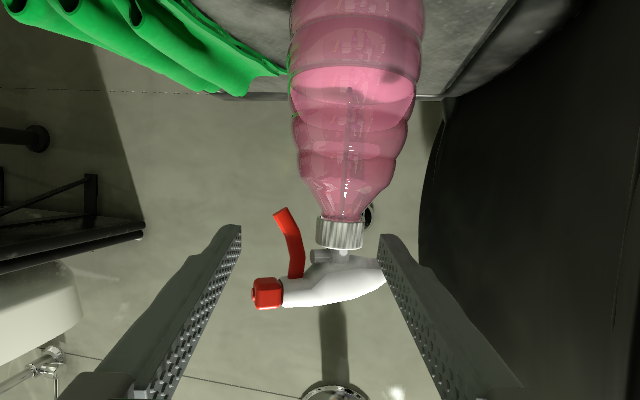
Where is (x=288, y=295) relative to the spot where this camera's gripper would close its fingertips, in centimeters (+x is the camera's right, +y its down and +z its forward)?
(-1.4, 3.5, 1.2)

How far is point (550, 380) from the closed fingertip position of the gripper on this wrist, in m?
0.184

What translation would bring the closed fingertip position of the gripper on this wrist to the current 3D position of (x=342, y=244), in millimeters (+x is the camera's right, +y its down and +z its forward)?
(20, 4, 16)

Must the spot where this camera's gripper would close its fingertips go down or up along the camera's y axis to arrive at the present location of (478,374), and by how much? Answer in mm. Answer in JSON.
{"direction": "down", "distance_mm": 22}

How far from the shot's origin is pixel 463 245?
0.349 meters

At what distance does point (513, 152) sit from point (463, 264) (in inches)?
5.94

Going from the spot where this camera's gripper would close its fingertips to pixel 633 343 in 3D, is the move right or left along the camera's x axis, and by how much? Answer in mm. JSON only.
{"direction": "right", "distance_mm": 87}

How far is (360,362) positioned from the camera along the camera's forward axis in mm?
561

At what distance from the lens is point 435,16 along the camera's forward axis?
205 mm

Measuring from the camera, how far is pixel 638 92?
105mm

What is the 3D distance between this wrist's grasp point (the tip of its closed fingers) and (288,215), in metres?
0.025

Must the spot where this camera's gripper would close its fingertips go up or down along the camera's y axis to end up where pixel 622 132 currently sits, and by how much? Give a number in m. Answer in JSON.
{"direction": "up", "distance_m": 0.051}

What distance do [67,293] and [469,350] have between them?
2.108 feet

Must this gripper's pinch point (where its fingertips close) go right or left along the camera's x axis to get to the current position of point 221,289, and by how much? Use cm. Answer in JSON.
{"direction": "left", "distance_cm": 3.7}

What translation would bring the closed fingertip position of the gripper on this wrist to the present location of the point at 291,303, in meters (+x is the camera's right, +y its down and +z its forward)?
(-0.013, 0.040, 0.014)

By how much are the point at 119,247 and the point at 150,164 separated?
19.8 cm

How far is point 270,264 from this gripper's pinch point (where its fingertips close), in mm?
433

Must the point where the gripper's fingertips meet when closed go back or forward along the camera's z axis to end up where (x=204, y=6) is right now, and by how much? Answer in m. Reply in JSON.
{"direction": "forward", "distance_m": 0.048}

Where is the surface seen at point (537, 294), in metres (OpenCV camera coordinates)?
(0.158, 0.069, 0.208)

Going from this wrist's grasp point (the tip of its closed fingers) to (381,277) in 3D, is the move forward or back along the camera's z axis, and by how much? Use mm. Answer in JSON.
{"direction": "forward", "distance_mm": 39}
